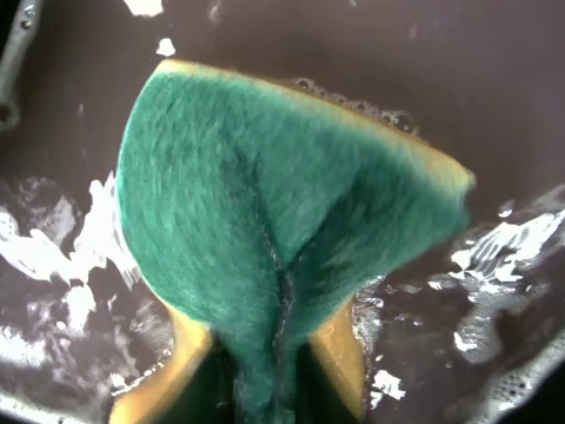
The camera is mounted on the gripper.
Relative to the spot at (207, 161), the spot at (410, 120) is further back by 2.6 centimeters.
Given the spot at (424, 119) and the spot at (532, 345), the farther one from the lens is the spot at (532, 345).
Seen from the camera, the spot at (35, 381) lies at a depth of 11.0 centimeters.
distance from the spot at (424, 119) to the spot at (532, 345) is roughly 8.2 centimeters
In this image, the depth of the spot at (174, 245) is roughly 7.4 centimeters.
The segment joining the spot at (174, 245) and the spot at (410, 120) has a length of 6.2 centimeters.
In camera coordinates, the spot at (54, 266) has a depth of 9.8 centimeters.
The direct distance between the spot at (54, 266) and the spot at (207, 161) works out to 6.1 centimeters.
